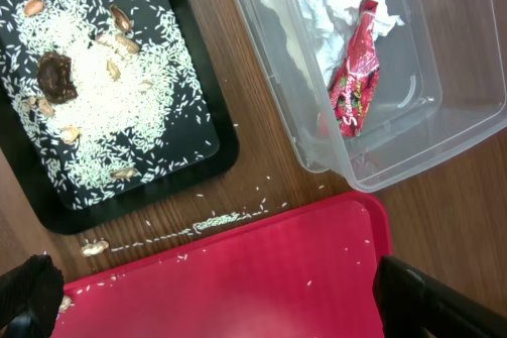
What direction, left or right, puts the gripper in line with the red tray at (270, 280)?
right
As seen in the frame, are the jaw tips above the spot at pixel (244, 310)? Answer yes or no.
yes
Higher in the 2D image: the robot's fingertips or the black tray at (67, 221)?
the black tray at (67, 221)
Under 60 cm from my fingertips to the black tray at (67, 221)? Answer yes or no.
yes
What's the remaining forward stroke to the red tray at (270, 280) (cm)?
about 20.5 cm
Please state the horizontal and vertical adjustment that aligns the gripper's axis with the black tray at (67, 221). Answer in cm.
left 14.3 cm, down 11.9 cm
